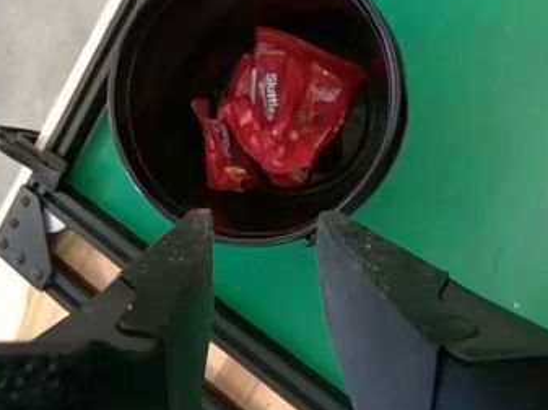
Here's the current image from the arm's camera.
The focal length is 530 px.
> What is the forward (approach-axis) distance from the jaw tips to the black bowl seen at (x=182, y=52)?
22.1 cm in the pointing direction.
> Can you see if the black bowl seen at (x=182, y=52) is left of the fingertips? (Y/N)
Y
